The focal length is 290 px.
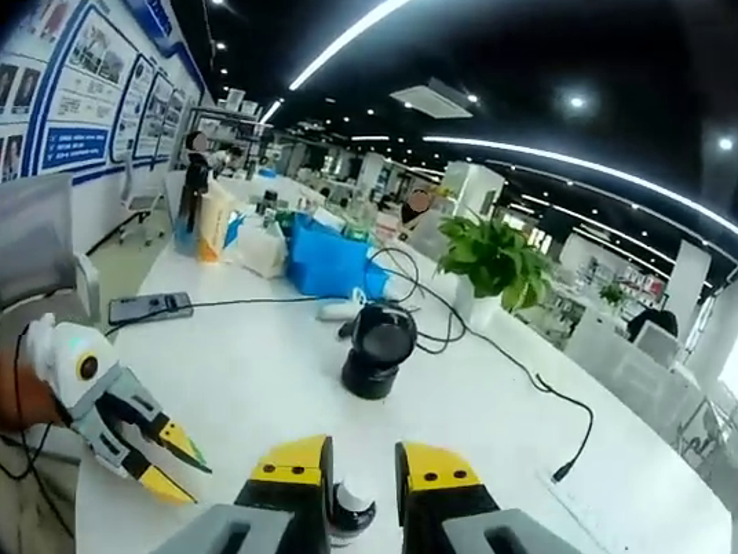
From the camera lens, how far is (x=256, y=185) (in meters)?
2.607

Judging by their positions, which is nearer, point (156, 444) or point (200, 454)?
point (200, 454)

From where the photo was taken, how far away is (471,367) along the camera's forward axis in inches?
22.61

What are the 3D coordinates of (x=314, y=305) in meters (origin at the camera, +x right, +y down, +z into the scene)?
(-0.119, 0.061, 0.627)

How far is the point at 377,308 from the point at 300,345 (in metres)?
0.169

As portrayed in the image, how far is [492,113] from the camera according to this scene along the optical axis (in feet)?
10.821

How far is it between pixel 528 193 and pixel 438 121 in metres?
2.231

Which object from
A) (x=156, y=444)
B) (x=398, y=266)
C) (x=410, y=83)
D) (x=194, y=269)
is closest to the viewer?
(x=156, y=444)

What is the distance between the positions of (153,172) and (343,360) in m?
4.630

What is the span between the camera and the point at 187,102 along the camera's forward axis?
3.773 meters

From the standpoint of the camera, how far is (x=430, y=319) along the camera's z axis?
29.62 inches

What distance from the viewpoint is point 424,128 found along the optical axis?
4845 mm

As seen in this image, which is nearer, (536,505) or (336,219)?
(536,505)

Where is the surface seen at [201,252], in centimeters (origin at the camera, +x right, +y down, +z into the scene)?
(-40.7, -6.6, 62.7)

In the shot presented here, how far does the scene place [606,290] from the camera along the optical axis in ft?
8.903

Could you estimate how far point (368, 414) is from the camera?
371 millimetres

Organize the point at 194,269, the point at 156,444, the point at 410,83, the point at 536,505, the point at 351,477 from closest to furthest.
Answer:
the point at 351,477 < the point at 156,444 < the point at 536,505 < the point at 194,269 < the point at 410,83

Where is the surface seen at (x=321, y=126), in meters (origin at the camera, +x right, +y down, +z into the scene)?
(-1.017, -3.247, 5.601)

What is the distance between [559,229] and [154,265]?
15.040 feet

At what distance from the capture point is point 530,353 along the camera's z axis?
73.4cm

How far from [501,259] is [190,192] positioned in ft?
2.613

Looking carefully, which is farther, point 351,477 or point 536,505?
point 536,505

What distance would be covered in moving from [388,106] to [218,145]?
3196 millimetres
